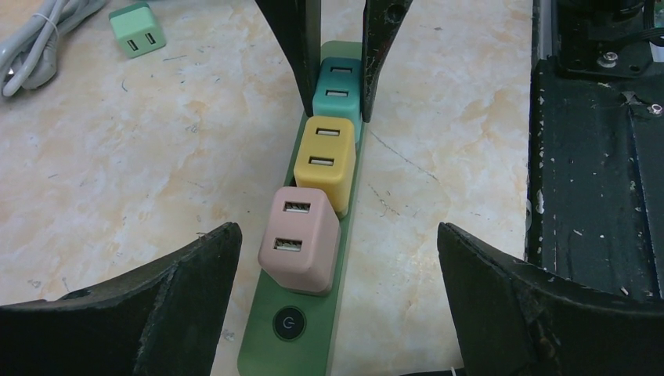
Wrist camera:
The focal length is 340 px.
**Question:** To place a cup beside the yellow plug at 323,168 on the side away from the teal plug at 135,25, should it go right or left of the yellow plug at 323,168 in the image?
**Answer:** Right.

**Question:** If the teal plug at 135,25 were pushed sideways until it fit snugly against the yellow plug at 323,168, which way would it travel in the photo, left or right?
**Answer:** Right.

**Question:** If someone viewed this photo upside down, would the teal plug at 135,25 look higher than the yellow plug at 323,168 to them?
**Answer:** No.

